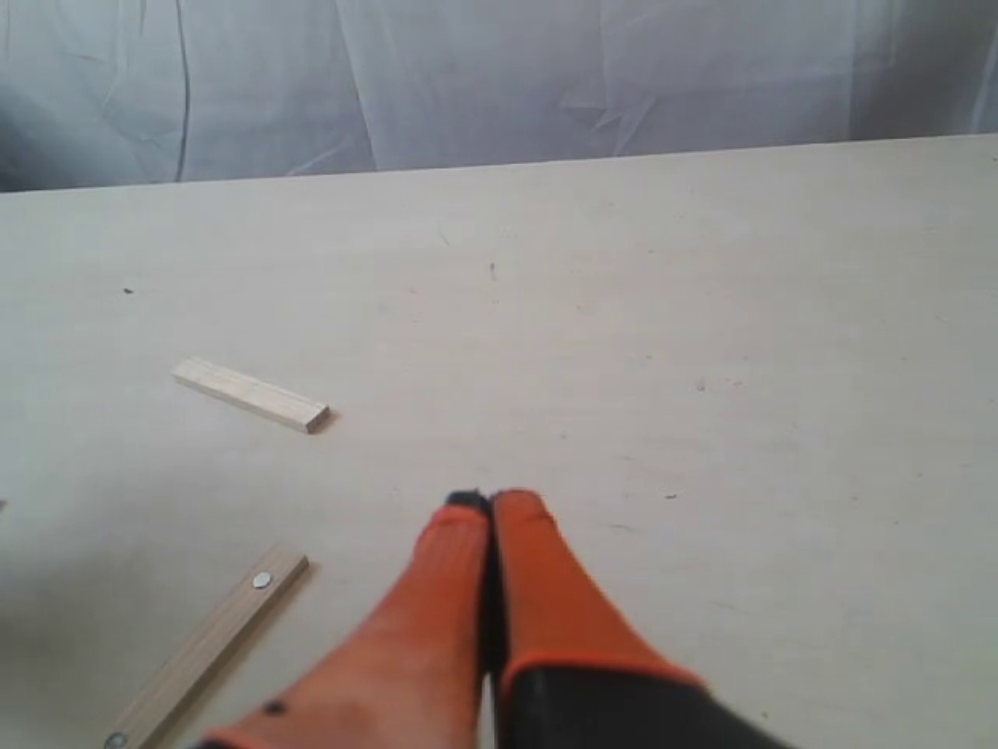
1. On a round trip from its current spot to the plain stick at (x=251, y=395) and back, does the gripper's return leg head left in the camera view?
no
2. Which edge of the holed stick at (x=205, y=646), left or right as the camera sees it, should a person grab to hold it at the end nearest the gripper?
right
